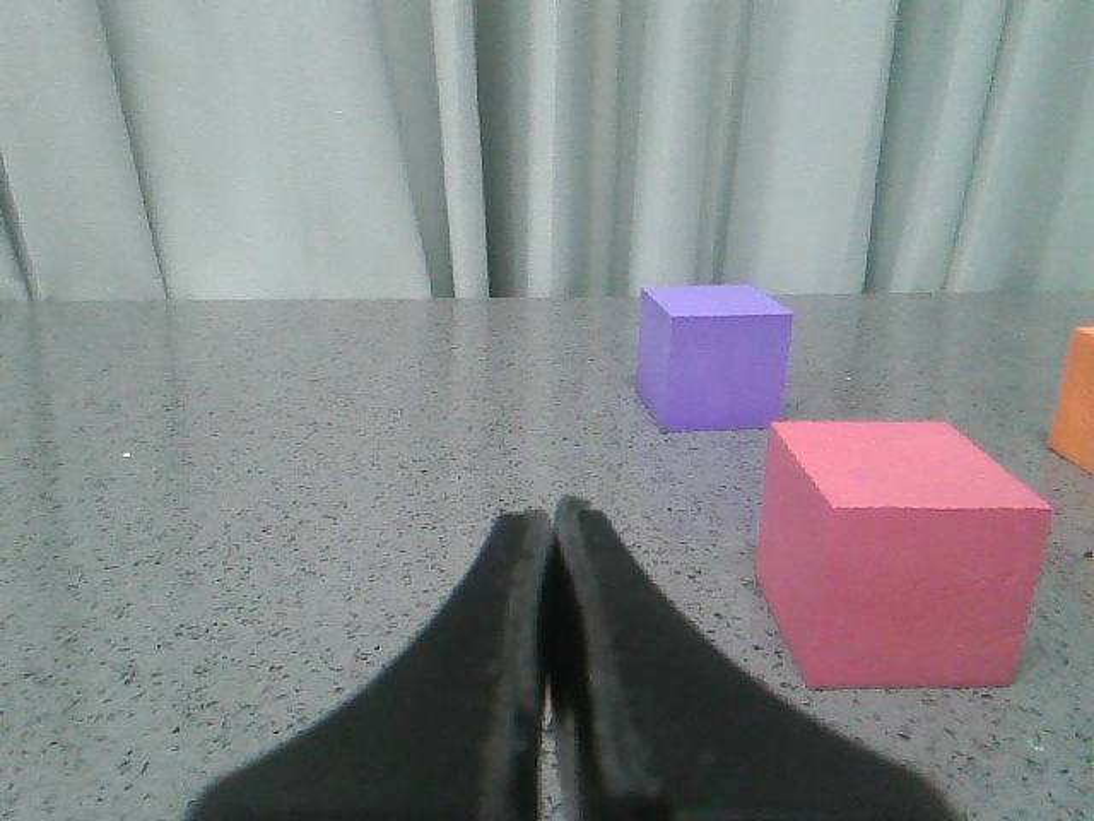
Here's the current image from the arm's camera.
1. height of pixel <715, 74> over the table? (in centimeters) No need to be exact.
17cm.
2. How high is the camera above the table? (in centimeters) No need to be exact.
17cm.
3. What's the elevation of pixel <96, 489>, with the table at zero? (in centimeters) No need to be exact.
0cm.
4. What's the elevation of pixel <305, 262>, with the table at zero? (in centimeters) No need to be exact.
3cm.
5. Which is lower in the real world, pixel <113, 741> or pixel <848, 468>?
Pixel <113, 741>.
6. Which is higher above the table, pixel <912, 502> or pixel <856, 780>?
Pixel <856, 780>.
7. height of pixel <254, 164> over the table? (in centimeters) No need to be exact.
10cm.
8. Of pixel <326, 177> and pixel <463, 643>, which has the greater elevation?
Pixel <463, 643>.
